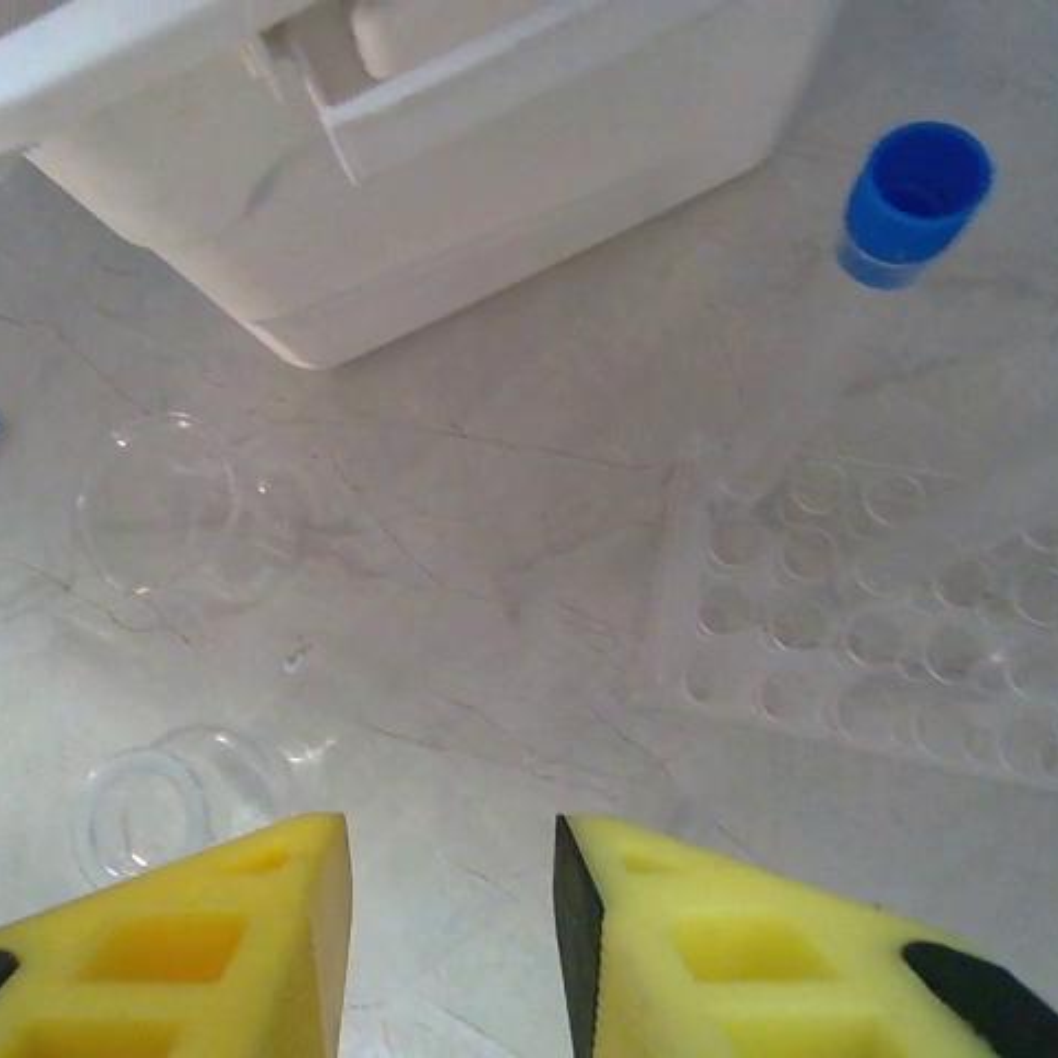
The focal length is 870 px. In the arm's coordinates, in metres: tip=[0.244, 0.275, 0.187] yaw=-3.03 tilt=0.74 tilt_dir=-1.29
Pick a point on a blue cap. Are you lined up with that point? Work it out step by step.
Blue cap: pixel (926, 177)
Where the gripper would land if lowered vertically: (541, 799)
Offset right in the picture ≈ 0.062 m
Offset up in the picture ≈ 0.083 m
Picture right, in the arm's axes = (cos(yaw), sin(yaw)) = (cos(-3.03), sin(-3.03)) = (-0.994, -0.111)
Picture up, in the arm's axes = (-sin(yaw), cos(yaw)) = (0.111, -0.994)
Move = offset right × picture right + offset up × picture up = 0.062 × (-0.994, -0.111) + 0.083 × (0.111, -0.994) = (-0.052, -0.089) m
Goal = tip + move = (0.244, 0.275) + (-0.052, -0.089) = (0.192, 0.186) m
Distance to move = √((-0.052)² + (-0.089)²) = 0.103 m
Lined up (within 0.02 m)? 0.103 ≥ 0.02, so no
